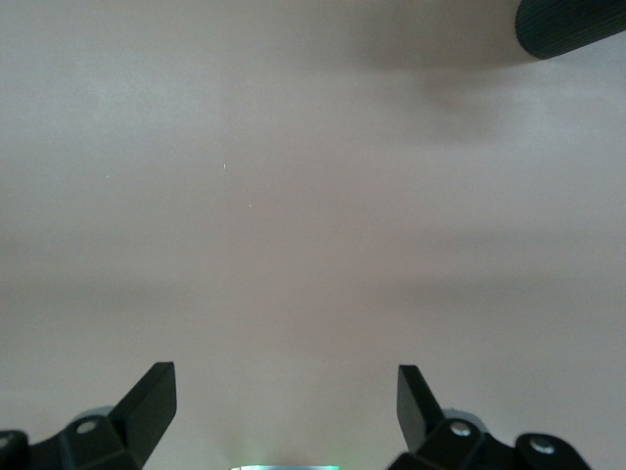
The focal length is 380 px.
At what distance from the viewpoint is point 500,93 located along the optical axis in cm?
52.7

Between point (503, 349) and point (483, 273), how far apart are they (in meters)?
0.14

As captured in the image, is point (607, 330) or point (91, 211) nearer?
point (91, 211)

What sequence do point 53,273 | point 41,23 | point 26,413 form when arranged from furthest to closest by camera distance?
point 26,413 → point 53,273 → point 41,23

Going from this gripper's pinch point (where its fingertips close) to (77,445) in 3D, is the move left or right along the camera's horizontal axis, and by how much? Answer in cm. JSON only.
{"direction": "left", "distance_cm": 5.2}

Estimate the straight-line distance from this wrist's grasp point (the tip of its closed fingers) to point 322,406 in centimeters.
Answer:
52.5

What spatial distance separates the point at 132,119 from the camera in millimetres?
533

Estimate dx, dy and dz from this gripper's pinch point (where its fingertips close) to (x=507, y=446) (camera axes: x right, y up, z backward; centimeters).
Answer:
(6.5, 0.1, 5.8)

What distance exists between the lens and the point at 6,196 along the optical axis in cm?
55.6

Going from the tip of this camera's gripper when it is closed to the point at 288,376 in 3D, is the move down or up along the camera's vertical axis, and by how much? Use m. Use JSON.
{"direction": "down", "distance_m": 0.171}

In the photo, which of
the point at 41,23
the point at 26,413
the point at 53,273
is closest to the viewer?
the point at 41,23

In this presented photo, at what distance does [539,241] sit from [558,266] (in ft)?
0.18

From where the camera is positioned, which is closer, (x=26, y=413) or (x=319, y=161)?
(x=319, y=161)

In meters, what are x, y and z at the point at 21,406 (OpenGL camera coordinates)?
(-0.498, -0.288, -0.635)

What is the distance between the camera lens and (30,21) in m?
0.51

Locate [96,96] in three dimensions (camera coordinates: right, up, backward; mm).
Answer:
(-307, 196, -526)

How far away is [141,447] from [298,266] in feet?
1.51

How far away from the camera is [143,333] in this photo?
1.987 ft

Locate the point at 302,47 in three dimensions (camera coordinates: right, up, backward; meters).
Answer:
(-0.017, 0.258, -0.513)

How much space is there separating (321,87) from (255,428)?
56.0cm

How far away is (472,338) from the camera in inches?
23.94

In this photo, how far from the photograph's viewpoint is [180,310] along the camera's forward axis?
59.7 cm

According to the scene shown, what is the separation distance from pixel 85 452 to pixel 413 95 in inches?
21.14

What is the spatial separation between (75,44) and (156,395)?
1.852 feet

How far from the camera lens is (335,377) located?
2.047ft

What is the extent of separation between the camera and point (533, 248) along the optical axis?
1.891ft

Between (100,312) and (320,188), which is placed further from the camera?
(100,312)
